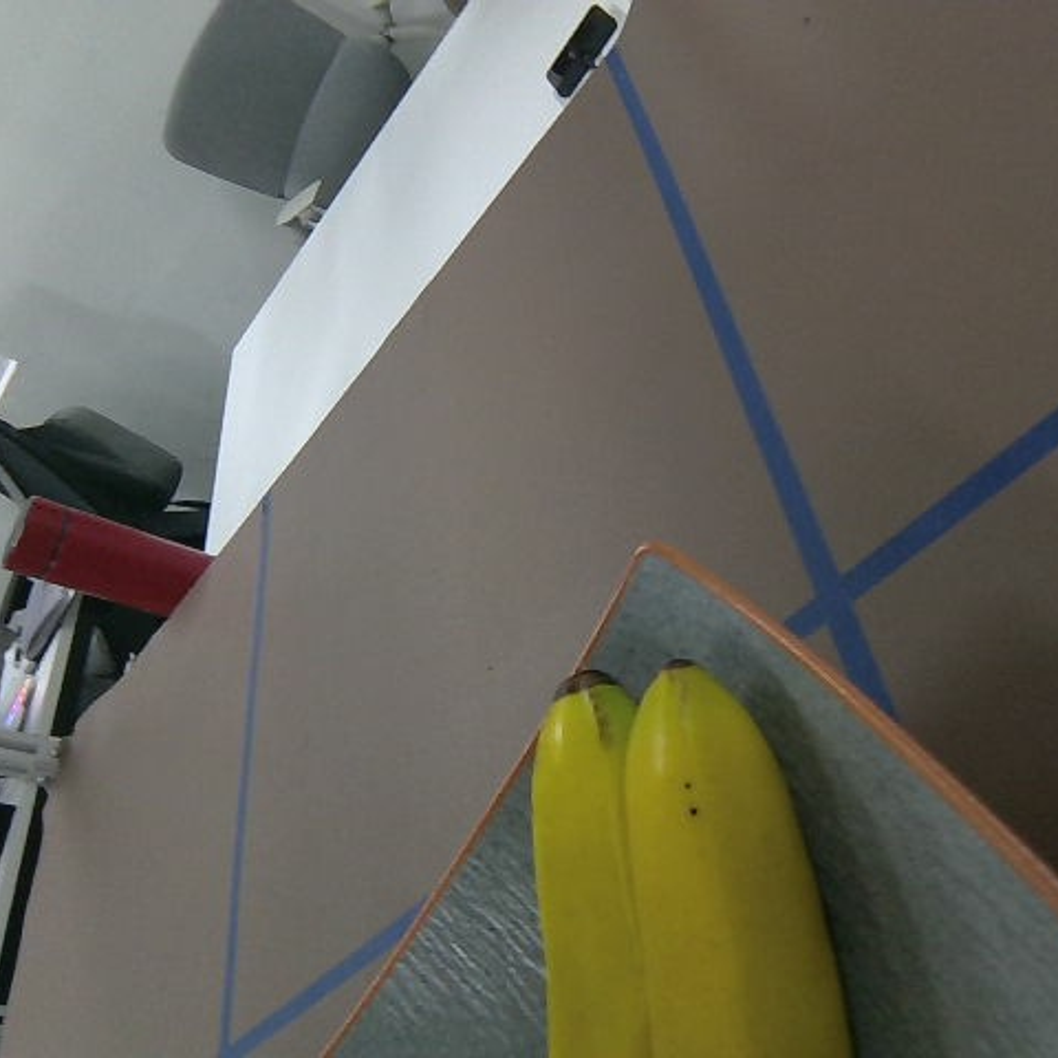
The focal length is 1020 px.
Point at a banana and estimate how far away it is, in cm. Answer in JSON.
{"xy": [737, 946], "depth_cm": 21.3}
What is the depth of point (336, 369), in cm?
109.2
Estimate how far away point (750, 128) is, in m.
0.437
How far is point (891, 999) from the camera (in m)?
0.206
